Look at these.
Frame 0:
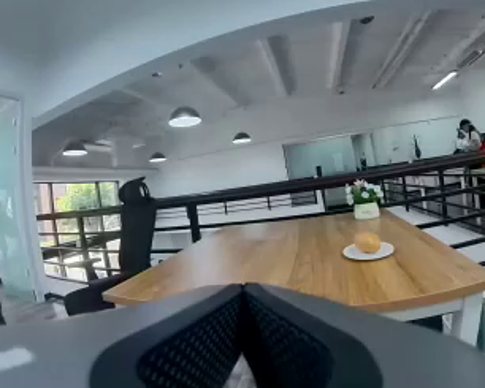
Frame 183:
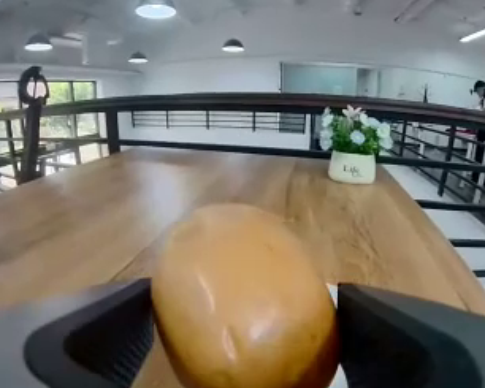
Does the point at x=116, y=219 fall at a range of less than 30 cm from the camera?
Nope
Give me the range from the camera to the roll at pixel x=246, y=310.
About 6 cm
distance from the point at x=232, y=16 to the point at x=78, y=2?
About 373 cm
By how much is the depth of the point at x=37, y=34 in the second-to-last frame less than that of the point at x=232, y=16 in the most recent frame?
307 cm
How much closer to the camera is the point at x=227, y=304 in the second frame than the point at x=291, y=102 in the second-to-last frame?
645 cm
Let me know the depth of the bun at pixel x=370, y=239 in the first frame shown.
About 65 cm
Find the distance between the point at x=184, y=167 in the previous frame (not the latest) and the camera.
About 760 cm
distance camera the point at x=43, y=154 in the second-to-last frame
About 460 cm
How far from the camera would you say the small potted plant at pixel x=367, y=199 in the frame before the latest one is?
About 107 cm
